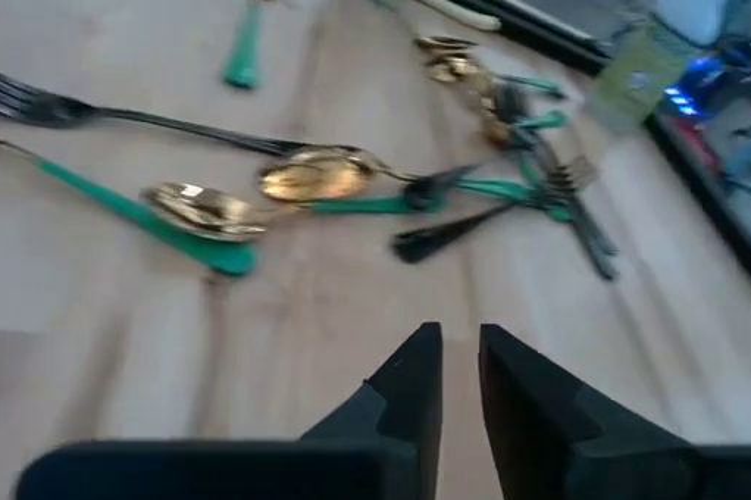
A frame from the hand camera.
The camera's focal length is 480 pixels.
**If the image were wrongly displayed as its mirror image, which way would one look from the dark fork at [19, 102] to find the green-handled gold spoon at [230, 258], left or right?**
left

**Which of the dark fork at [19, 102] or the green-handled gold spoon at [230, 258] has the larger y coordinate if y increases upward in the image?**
the dark fork

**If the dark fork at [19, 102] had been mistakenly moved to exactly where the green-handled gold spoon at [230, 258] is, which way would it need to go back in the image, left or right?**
left

